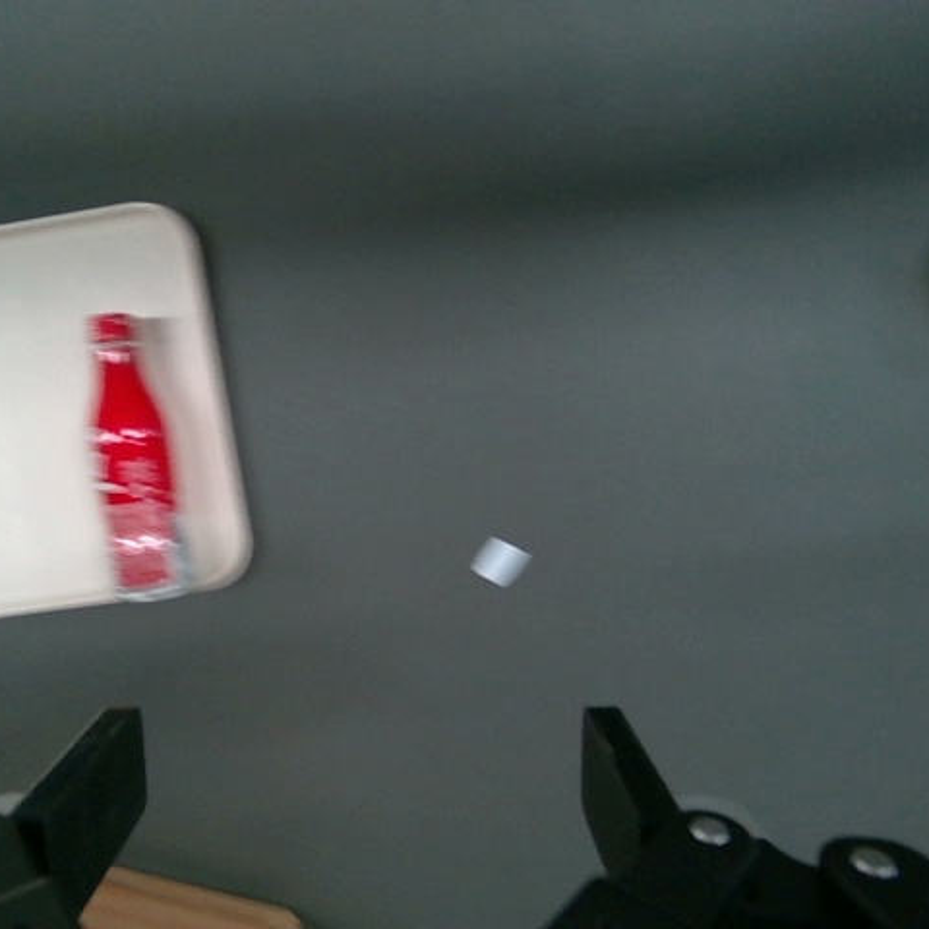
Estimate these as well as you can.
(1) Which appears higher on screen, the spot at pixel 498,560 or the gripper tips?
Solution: the spot at pixel 498,560
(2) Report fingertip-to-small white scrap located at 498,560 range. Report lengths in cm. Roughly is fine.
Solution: 39
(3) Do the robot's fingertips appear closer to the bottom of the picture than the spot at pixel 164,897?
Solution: no
